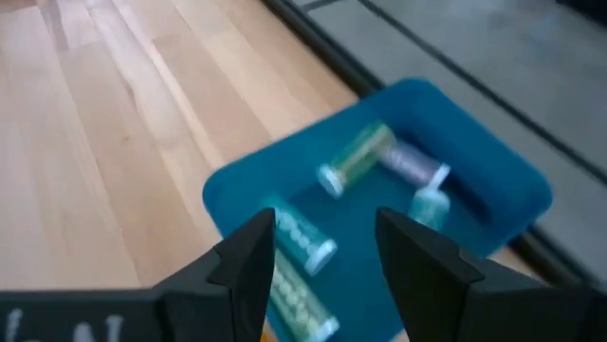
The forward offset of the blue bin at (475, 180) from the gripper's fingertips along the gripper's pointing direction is 11.7cm.
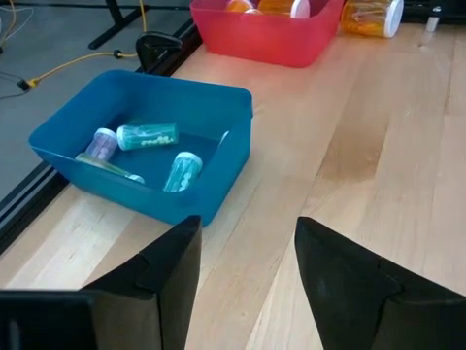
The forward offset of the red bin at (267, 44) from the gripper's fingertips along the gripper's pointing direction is 35.3cm.
